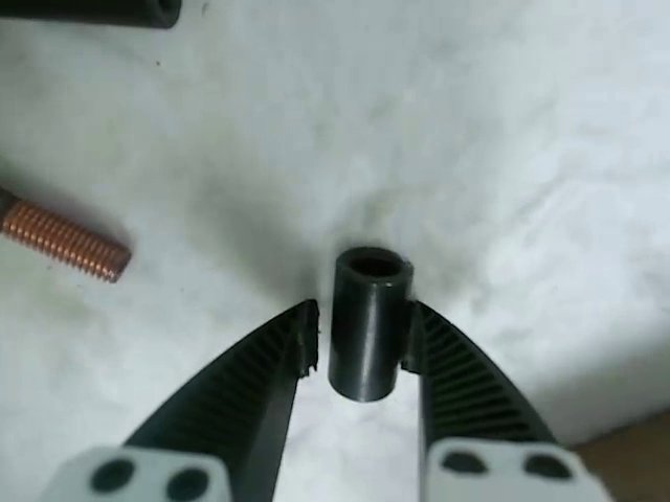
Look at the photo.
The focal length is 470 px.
depth of the coppery threaded metal bolt located at (66, 244)
(Unit: centimeters) Digits only.
Answer: 10.9
Estimate how far from the lens the spot at pixel (655, 21) is. (Unit: centimeters) Digits only.
Answer: 8.8
Of the two, the spot at pixel (149, 449) and the spot at pixel (631, 362), which one is farther back?
Answer: spot at pixel (631, 362)
